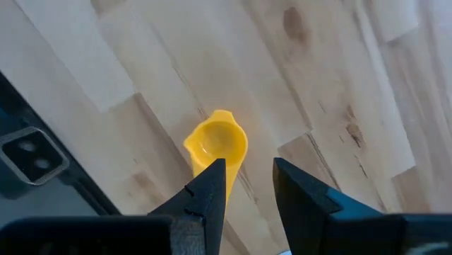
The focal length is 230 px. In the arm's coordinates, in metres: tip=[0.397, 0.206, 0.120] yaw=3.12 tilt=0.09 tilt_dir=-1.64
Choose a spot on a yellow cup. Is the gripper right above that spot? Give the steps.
Yellow cup: pixel (217, 142)
Going straight down, the gripper lands at: (240, 113)
Offset right in the image: about -0.022 m
Offset up in the image: about -0.025 m
Image right, in the arm's axes = (cos(yaw), sin(yaw)) = (cos(3.12), sin(3.12)) = (-1.000, 0.022)
Image up, in the arm's axes = (-sin(yaw), cos(yaw)) = (-0.022, -1.000)
Move = offset right * image right + offset up * image up = -0.022 * (-1.000, 0.022) + (-0.025) * (-0.022, -1.000) = (0.023, 0.025) m
Target = tip + move = (0.397, 0.206) + (0.023, 0.025) = (0.420, 0.231) m
Length of the move = sqrt(0.023^2 + 0.025^2) = 0.034 m
Lined up (within 0.02 m)? 0.034 >= 0.02, so no
